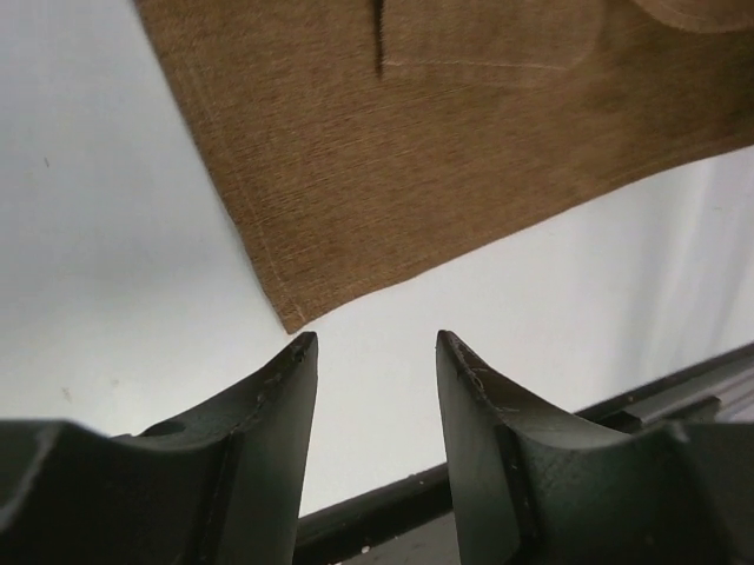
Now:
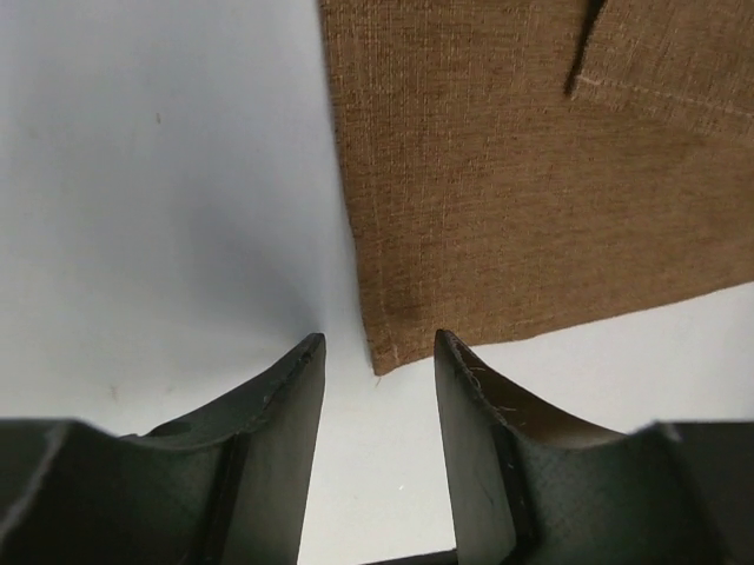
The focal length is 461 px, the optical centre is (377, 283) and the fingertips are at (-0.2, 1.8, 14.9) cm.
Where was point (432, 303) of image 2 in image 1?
[319, 265]
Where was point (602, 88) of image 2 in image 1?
[404, 67]
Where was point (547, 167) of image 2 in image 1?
[382, 137]
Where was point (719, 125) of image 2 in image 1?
[498, 77]
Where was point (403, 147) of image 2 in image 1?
[256, 145]
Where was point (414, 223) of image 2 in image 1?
[283, 203]
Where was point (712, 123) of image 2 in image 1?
[492, 76]
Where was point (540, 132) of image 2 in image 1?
[367, 110]
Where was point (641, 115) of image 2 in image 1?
[443, 81]
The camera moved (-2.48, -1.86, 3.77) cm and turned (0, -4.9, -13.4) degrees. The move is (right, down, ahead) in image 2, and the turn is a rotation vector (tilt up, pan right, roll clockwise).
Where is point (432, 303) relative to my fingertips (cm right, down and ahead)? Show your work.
Match in image 1: (319, 265)
Lens distortion: small
Without the rotation = (319, 265) rotated by (0, 4.9, 13.4) degrees = (364, 257)
Parallax in x = 364 − 432 = -68 px
Pixels from centre = 364 − 377 = -13 px
Depth = (focal length × move right − pixels from centre × move ahead) ÷ parallax = (461 × (-2.48) − (-13) × 3.77) ÷ (-68) = (-1143.28 − (-49.01)) ÷ (-68) = -1094.27 ÷ (-68) = 16.1 cm
Right of the camera = (x − centre x) × depth ÷ focal length = (432 − 377) × 16.1 ÷ 461 = 1.9 cm
Down from the camera = (y − centre y) × depth ÷ focal length = (303 − 283) × 16.1 ÷ 461 = 0.7 cm
Offset = (right, down, depth) − fingertips = (1.9, 0.7, 16.1) − (-0.2, 1.8, 14.9) = (2.1, -1.1, 1.2) cm
Would the fingertips close on that exact spot? maybe
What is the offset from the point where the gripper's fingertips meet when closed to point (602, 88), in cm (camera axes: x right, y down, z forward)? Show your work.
Match in image 1: (404, 67)
Lens distortion: small
Without the rotation = (404, 67) rotated by (0, 4.9, 13.4) degrees = (494, 81)
Parallax in x = 494 − 602 = -108 px
Pixels from centre = 494 − 377 = 117 px
Depth = (focal length × move right − pixels from centre × move ahead) ÷ parallax = (461 × (-2.48) − 117 × 3.77) ÷ (-108) = (-1143.28 − 441.09) ÷ (-108) = -1584.37 ÷ (-108) = 14.7 cm
Right of the camera ≈ 7.3 cm
Down from the camera ≈ -6.2 cm
Offset = (right, down, depth) − fingertips = (7.3, -6.2, 14.7) − (-0.2, 1.8, 14.9) = (7.5, -8.0, -0.2) cm
Would the fingertips close on that exact spot? no
